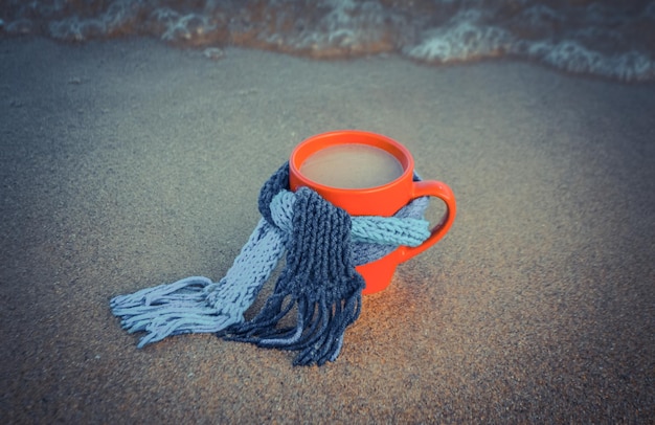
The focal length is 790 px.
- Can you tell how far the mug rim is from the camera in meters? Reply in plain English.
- Looks like 0.590 m.
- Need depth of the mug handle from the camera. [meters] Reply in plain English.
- Looks like 0.563 m.
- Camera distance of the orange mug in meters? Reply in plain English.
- Roughly 0.534 m.
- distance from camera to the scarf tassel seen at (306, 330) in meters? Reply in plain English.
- Depth: 0.548 m.
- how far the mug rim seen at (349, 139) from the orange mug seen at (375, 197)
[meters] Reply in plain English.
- Looks like 0.072 m.
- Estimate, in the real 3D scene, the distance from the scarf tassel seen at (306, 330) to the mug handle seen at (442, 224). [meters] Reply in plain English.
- About 0.122 m, straight-line.
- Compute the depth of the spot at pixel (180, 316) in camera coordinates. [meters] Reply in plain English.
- The spot at pixel (180, 316) sits about 0.557 m away.
